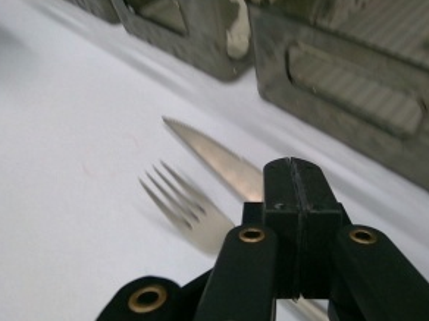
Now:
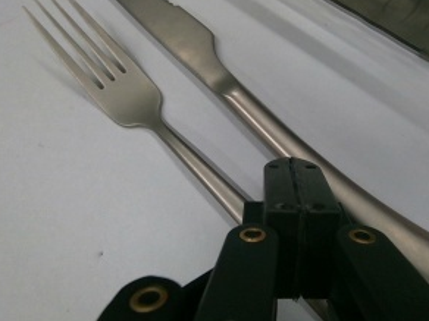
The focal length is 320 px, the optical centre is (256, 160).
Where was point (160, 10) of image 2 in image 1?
[230, 162]
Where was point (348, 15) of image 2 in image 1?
[371, 162]
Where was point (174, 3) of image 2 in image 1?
[239, 156]
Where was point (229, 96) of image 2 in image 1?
hidden
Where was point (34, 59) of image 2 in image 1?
[139, 201]
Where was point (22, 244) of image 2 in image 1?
out of view
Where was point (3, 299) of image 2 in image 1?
out of view
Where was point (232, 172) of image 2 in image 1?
hidden
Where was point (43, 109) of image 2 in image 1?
[147, 241]
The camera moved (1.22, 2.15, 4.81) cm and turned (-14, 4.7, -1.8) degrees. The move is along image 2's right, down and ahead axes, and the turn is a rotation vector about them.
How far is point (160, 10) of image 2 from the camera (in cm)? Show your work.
Match in image 1: (230, 162)
Lens distortion: small
Corrected for the turn = (230, 162) rotated by (14, -4.7, 1.8) degrees = (203, 81)
Parallax in y = 81 − 10 = 71 px
Pixels from centre = 81 − 160 = -79 px
Depth = (focal length × move down − pixels from centre × move ahead) / parallax = (320 × 2.15 − (-79) × 4.81) / 71 = (688 − (-379.99)) / 71 = 1067.99 / 71 = 15.0 cm
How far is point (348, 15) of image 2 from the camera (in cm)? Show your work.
Match in image 1: (371, 162)
Lens distortion: small
Corrected for the turn = (371, 162) rotated by (14, -4.7, 1.8) degrees = (346, 87)
Parallax in y = 87 − 15 = 72 px
Pixels from centre = 87 − 160 = -73 px
Depth = (focal length × move down − pixels from centre × move ahead) / parallax = (320 × 2.15 − (-73) × 4.81) / 72 = (688 − (-351.13)) / 72 = 1039.13 / 72 = 14.4 cm
